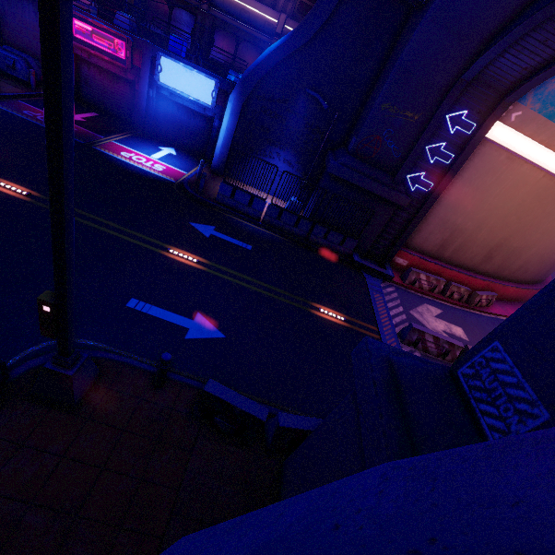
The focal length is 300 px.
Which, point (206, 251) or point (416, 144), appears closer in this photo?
point (206, 251)

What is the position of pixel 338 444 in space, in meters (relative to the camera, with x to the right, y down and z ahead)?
(0.95, 2.59, 4.51)

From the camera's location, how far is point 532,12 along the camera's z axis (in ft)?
30.6

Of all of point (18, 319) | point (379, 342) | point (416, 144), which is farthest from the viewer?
point (416, 144)

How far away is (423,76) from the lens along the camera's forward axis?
1267 cm

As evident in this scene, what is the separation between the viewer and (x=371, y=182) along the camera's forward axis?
47.8ft

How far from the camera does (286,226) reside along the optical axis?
1558 centimetres

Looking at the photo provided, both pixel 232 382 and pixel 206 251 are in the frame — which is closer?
pixel 232 382

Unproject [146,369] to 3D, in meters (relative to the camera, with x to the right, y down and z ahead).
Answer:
(-3.09, 2.17, 6.89)

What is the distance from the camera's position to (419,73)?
12627 millimetres

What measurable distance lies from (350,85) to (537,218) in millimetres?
13001

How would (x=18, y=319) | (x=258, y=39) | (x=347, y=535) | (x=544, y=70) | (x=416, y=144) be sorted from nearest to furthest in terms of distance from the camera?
(x=347, y=535)
(x=18, y=319)
(x=544, y=70)
(x=416, y=144)
(x=258, y=39)

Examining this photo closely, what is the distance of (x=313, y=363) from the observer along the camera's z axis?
9.38 metres

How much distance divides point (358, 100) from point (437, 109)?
4387mm

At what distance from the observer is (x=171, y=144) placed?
19.9 m

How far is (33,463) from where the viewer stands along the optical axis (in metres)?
4.86

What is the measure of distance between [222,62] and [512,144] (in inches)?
781

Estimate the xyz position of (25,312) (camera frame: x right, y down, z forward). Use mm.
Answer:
(-6043, 859, 7016)

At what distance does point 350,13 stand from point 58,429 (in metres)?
19.0

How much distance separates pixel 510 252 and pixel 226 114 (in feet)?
62.5

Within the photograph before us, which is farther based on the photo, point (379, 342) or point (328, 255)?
point (328, 255)

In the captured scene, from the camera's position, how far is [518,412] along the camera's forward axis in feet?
8.85

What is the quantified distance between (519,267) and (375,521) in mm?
24948
